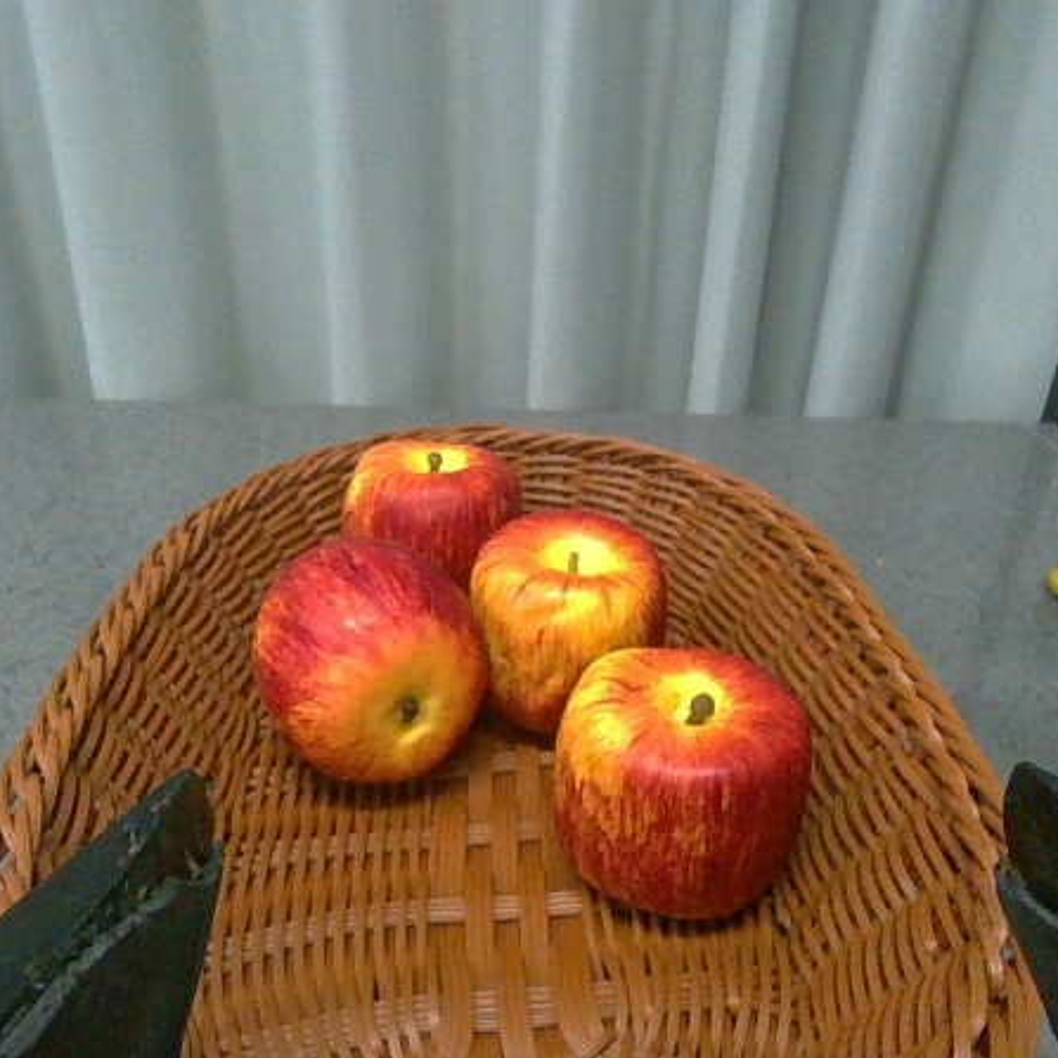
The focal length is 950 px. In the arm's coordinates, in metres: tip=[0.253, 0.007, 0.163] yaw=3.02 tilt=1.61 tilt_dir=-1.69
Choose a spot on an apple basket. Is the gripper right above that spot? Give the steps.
Apple basket: at (507, 997)
Going straight down, the gripper lands: below the image
Gap right in the image ≈ -0.005 m
Gap up in the image ≈ 0.084 m
Image right, in the arm's axes = (cos(yaw), sin(yaw)) = (cos(3.02), sin(3.02)) = (-0.993, 0.121)
Image up, in the arm's axes = (-sin(yaw), cos(yaw)) = (-0.121, -0.993)
Move = gap right * image right + gap up * image up = -0.005 * (-0.993, 0.121) + 0.084 * (-0.121, -0.993) = (-0.005, -0.084) m
New position = tip + move = (0.253, 0.007) + (-0.005, -0.084) = (0.248, -0.077) m
Length of the move = sqrt((-0.005)^2 + (-0.084)^2) = 0.084 m
Lined up (within 0.02 m)? 0.084 >= 0.02, so no
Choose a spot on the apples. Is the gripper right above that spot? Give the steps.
Apples: at (685, 768)
Going straight down, the gripper lands: below the image
Gap right in the image ≈ 0.037 m
Gap up in the image ≈ 0.103 m
Image right, in the arm's axes = (cos(yaw), sin(yaw)) = (cos(3.02), sin(3.02)) = (-0.993, 0.121)
Image up, in the arm's axes = (-sin(yaw), cos(yaw)) = (-0.121, -0.993)
Move = gap right * image right + gap up * image up = 0.037 * (-0.993, 0.121) + 0.103 * (-0.121, -0.993) = (-0.049, -0.098) m
New position = tip + move = (0.253, 0.007) + (-0.049, -0.098) = (0.204, -0.091) m
Length of the move = sqrt((-0.049)^2 + (-0.098)^2) = 0.110 m
Lined up (within 0.02 m)? 0.110 >= 0.02, so no
